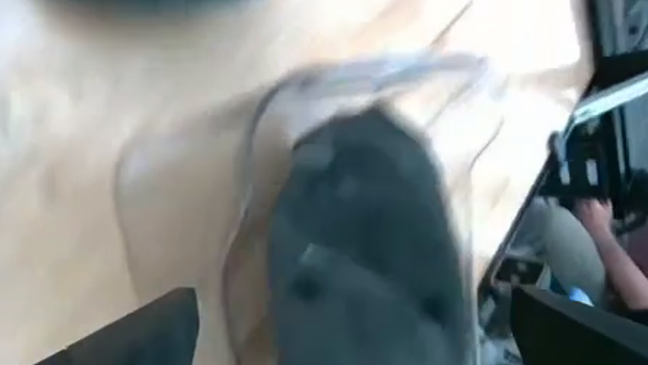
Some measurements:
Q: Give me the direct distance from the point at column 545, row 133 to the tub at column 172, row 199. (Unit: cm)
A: 50.0
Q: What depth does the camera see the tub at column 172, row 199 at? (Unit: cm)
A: 22.1
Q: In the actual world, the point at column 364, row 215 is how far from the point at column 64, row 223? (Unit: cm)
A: 12.1
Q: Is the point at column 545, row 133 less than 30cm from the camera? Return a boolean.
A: false
